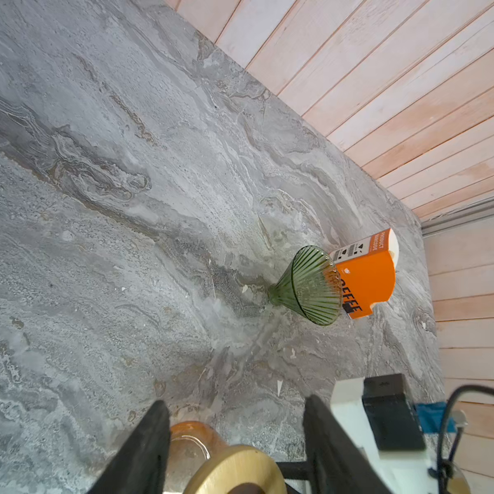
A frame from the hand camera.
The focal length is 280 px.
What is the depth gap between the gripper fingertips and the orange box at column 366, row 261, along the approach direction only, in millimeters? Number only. 315
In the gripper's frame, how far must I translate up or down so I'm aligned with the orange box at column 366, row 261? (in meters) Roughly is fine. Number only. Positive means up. -0.11
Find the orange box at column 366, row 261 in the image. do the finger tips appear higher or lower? lower
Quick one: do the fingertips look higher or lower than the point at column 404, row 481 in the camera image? higher
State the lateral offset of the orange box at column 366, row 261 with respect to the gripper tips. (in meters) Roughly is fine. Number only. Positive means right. +0.21
